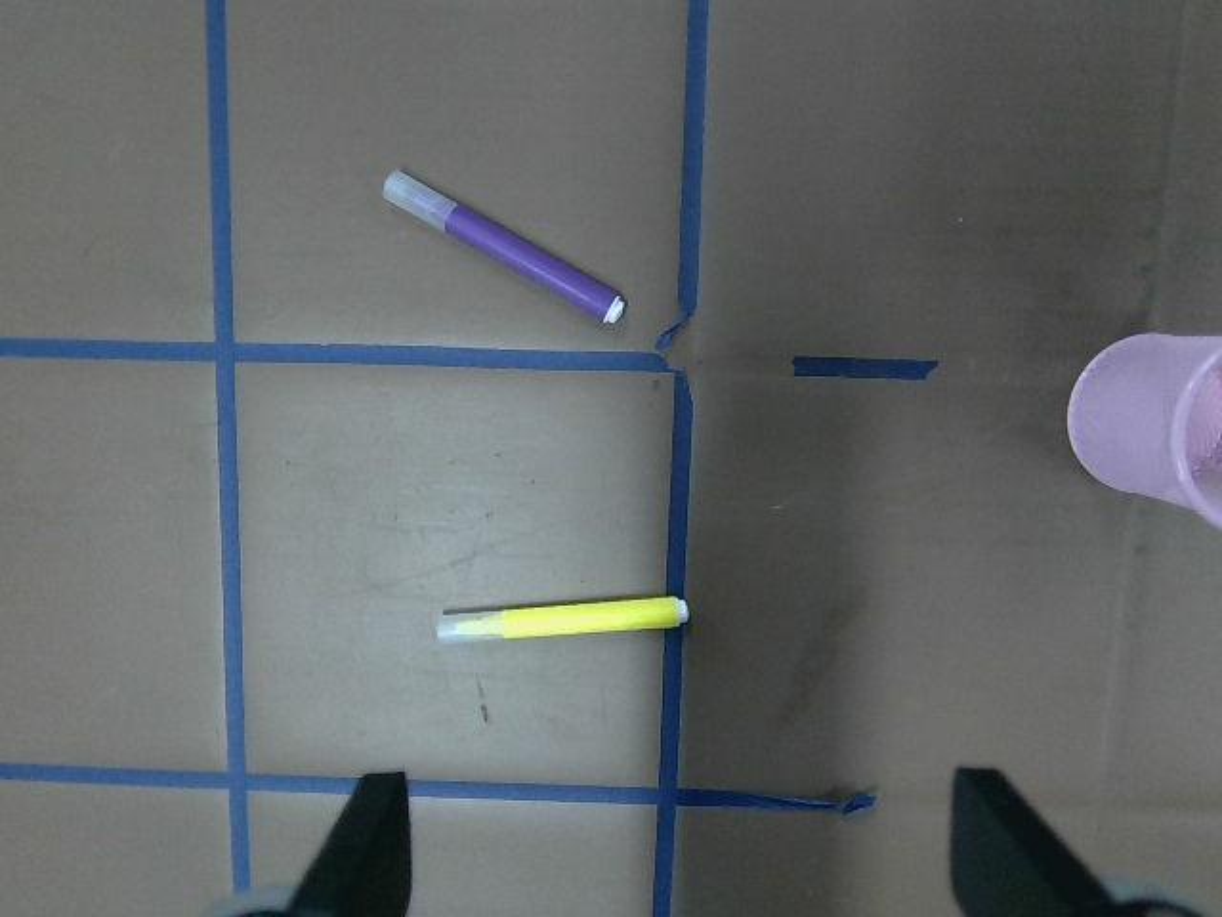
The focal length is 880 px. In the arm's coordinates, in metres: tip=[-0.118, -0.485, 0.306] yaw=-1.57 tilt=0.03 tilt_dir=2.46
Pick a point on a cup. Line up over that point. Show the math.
Cup: at (1148, 396)
Going straight down, the gripper lands at: (652, 493)
Gap right in the image ≈ 0.215 m
Gap up in the image ≈ 0.054 m
Image right, in the arm's axes = (cos(yaw), sin(yaw)) = (cos(-1.57), sin(-1.57)) = (0.001, -1.000)
Image up, in the arm's axes = (-sin(yaw), cos(yaw)) = (1.000, 0.001)
Move = gap right * image right + gap up * image up = 0.215 * (0.001, -1.000) + 0.054 * (1.000, 0.001) = (0.054, -0.215) m
Target = tip + move = (-0.118, -0.485) + (0.054, -0.215) = (-0.064, -0.700) m
Distance to move = sqrt(0.054^2 + (-0.215)^2) = 0.222 m
Lined up to begin with (within 0.02 m)? 0.222 >= 0.02, so no
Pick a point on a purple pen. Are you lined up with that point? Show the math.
Purple pen: at (405, 191)
Going straight down, the gripper lands at: (652, 493)
Gap right in the image ≈ -0.123 m
Gap up in the image ≈ 0.156 m
Image right, in the arm's axes = (cos(yaw), sin(yaw)) = (cos(-1.57), sin(-1.57)) = (0.001, -1.000)
Image up, in the arm's axes = (-sin(yaw), cos(yaw)) = (1.000, 0.001)
Move = gap right * image right + gap up * image up = -0.123 * (0.001, -1.000) + 0.156 * (1.000, 0.001) = (0.156, 0.123) m
Target = tip + move = (-0.118, -0.485) + (0.156, 0.123) = (0.038, -0.362) m
Distance to move = sqrt(0.156^2 + 0.123^2) = 0.199 m
Lined up (within 0.02 m)? 0.199 >= 0.02, so no
